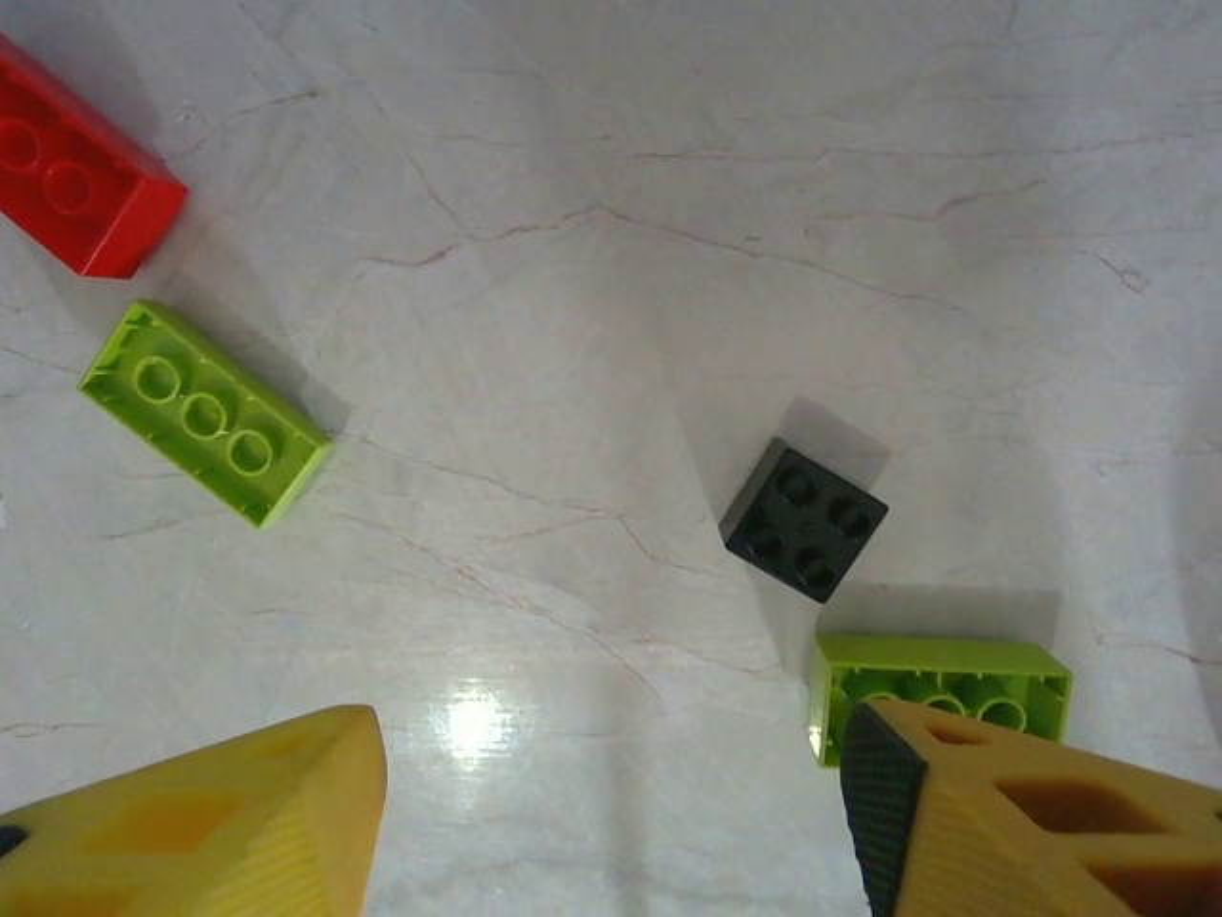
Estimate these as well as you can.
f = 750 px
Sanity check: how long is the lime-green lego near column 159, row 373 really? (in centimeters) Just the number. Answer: 6.5
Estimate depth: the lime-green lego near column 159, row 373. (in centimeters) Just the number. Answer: 20.9
